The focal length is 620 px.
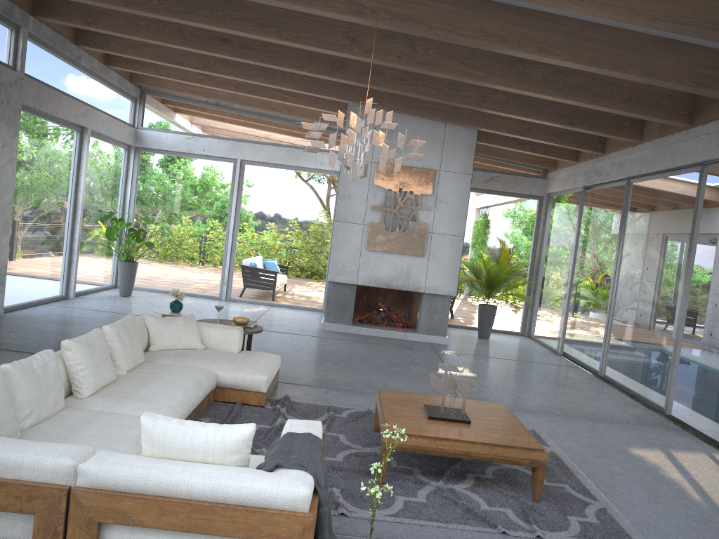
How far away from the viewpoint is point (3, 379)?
3.15 m

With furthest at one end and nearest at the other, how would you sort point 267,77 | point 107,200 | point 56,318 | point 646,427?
1. point 107,200
2. point 267,77
3. point 56,318
4. point 646,427

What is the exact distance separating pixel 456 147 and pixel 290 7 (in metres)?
4.62

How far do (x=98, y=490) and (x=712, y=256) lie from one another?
46.7 feet

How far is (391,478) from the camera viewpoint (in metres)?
4.03

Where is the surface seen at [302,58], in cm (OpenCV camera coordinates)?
(-70, -263, 776)

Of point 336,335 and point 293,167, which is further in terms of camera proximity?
point 293,167

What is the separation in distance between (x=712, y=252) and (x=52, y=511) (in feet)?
47.2

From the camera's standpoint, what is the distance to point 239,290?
38.9ft

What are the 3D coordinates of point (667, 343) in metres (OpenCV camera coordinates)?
(3.44, 0.83, 6.97)

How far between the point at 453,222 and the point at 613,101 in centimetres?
343

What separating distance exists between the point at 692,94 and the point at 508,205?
17.2ft

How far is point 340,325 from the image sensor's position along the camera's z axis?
9.75 metres

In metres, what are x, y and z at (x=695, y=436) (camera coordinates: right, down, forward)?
(3.29, 1.63, 6.10)

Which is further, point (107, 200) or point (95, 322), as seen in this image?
point (107, 200)

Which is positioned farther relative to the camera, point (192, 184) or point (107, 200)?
point (192, 184)

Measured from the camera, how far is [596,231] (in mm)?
9404

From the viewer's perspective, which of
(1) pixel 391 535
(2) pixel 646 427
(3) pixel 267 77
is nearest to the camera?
(1) pixel 391 535

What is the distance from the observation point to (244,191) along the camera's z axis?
11759 mm

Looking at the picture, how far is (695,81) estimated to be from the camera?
18.0 ft

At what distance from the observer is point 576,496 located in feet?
13.5

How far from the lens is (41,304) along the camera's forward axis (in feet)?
29.6

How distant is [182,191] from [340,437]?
820cm
